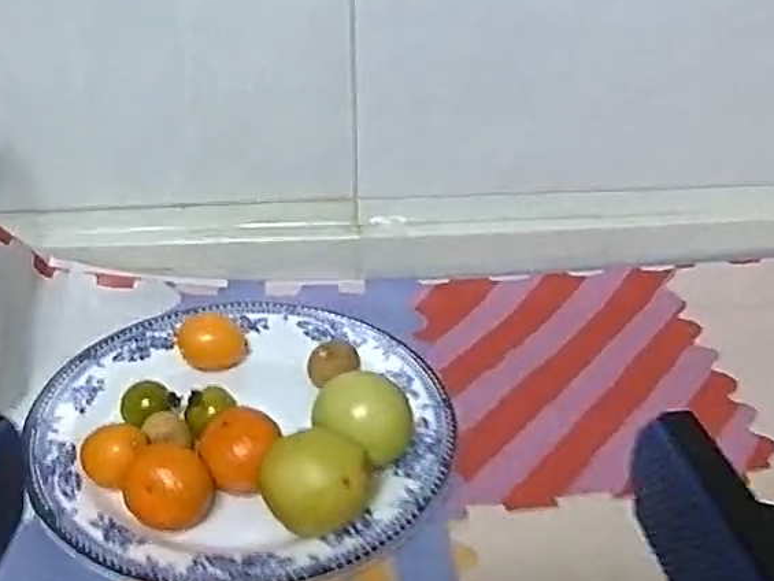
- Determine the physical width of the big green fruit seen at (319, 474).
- 0.045 metres or so.
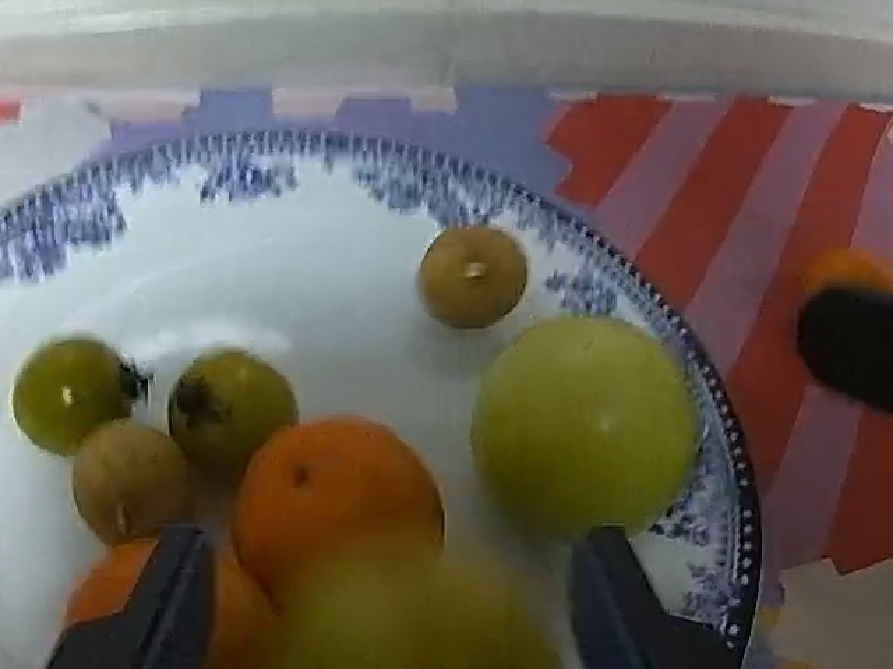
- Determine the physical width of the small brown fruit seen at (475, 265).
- 0.028 metres or so.
